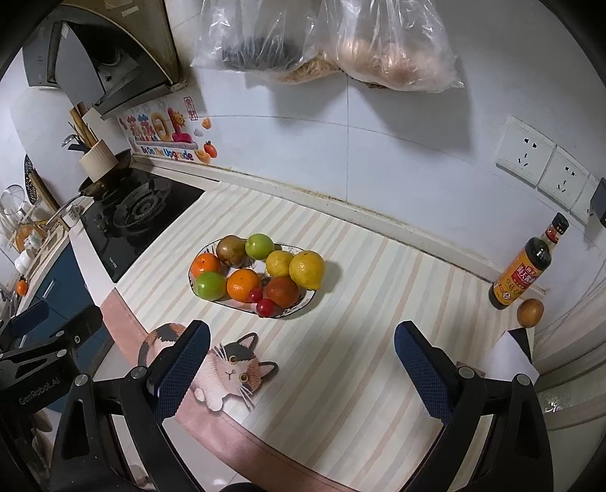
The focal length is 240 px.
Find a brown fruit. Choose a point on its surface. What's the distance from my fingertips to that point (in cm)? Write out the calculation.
Where the fingertips would meet: pixel (303, 322), depth ≈ 12.9 cm
Brown fruit: pixel (283, 291), depth ≈ 38.7 cm
Forward = object depth - fingertip depth = 38.7 - 12.9 = 25.8 cm
Right of the fingertips ≈ -3.2 cm
Down from the fingertips ≈ 2.0 cm
Distance = sqrt(forward^2 + right^2 + down^2) = sqrt(25.8^2 + (-3.2)^2 + 2.0^2) = 26.1 cm
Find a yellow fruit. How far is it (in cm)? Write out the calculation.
Location: (306, 268)
Edges: (301, 286), (312, 251)
Apparent size = sqrt((312 - 301)^2 + (286 - 251)^2) = 37 px
Physical size ≈ 6.1 cm
Depth = focal length * physical size / apparent size = 240 * 6.1 / 37 = 39.6 cm
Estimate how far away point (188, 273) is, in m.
0.497
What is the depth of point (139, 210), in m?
0.645
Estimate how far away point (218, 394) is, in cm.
33.6
